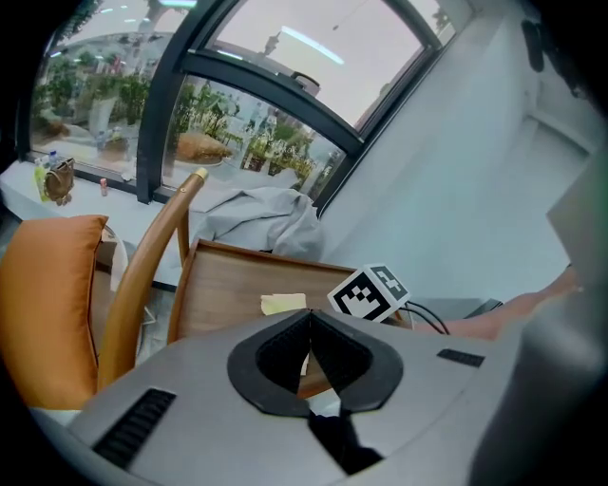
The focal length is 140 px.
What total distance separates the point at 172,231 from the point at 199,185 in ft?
0.32

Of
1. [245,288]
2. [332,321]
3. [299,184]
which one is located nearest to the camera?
[332,321]

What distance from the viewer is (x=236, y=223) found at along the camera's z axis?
1.701 feet

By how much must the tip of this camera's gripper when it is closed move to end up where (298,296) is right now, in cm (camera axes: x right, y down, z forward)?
(-2.2, 5.8, 16.1)

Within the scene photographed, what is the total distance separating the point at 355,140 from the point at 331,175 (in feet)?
0.75

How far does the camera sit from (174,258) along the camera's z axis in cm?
43.5

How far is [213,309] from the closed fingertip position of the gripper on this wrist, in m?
0.20

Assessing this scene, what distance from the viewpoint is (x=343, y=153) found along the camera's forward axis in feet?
2.27

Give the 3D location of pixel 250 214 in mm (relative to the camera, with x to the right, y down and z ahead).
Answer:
(-219, -100, 538)

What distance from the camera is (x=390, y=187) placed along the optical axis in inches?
19.11

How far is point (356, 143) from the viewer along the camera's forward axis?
590mm

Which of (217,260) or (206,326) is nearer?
(206,326)

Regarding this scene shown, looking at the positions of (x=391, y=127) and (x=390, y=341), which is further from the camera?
(x=391, y=127)

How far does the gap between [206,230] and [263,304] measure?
0.40 m

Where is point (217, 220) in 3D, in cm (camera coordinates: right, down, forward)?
(-33.6, -7.5, 48.8)

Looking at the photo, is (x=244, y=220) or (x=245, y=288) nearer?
(x=245, y=288)

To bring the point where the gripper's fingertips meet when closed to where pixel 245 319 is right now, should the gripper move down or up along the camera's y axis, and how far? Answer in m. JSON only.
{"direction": "down", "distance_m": 0.085}

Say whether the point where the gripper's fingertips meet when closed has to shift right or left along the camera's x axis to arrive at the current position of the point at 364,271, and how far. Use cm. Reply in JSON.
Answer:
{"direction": "right", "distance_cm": 6.1}

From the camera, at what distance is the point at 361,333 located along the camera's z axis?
2.66 inches

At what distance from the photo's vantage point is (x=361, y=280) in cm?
16.0

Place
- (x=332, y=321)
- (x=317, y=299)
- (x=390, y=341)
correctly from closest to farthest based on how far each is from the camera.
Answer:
(x=390, y=341) → (x=332, y=321) → (x=317, y=299)

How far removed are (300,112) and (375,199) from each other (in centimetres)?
46.6

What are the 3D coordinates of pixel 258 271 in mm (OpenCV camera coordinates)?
(-104, 67, 303)

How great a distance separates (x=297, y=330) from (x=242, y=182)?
830 mm

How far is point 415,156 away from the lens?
0.40 m

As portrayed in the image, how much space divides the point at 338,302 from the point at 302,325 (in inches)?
3.50

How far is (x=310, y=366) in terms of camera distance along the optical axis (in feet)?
0.68
